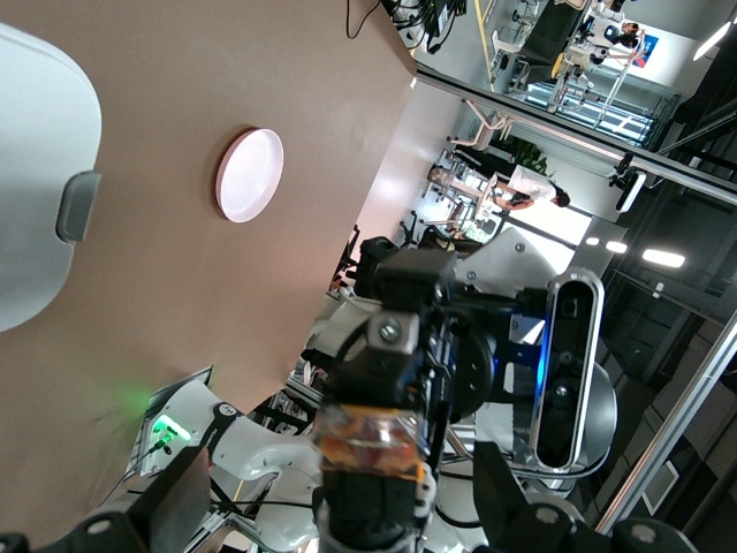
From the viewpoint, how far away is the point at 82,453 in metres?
0.777

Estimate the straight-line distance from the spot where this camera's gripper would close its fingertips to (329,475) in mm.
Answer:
83

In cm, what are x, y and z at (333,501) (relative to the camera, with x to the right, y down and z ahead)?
(-2.1, 11.7, 23.6)

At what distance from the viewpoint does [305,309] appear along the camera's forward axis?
1497 mm

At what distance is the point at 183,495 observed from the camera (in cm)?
12.8

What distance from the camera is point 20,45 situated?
29.8cm

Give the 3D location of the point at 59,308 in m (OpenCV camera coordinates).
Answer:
(-0.422, 0.036, 0.596)

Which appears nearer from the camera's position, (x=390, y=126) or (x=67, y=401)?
(x=67, y=401)

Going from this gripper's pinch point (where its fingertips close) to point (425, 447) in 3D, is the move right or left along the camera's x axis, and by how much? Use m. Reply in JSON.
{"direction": "right", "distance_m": 0.038}

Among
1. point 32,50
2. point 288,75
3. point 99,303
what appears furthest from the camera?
point 288,75

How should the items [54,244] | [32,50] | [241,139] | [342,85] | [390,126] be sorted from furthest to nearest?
[390,126], [342,85], [241,139], [54,244], [32,50]

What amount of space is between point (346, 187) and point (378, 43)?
1.320ft

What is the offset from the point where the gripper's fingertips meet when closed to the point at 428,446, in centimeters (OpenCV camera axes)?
(4.1, 2.8, 8.0)

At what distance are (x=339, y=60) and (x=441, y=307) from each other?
86.8 centimetres

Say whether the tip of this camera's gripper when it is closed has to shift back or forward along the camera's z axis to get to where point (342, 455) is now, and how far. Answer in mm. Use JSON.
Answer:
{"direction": "forward", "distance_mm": 64}

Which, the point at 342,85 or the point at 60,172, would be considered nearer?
the point at 60,172

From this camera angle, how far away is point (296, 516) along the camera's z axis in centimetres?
79.2

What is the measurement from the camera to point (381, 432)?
223 millimetres

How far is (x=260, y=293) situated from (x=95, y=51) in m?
0.703

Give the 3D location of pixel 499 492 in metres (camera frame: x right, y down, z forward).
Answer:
(0.033, 0.055, 0.116)

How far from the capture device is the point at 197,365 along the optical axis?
39.53 inches

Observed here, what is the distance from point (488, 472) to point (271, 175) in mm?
864

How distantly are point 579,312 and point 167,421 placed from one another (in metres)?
0.887

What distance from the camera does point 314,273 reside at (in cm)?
142.9

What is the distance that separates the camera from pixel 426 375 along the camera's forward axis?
250mm

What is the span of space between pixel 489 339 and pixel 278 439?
2.488 feet

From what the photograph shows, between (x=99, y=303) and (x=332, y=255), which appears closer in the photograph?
(x=99, y=303)
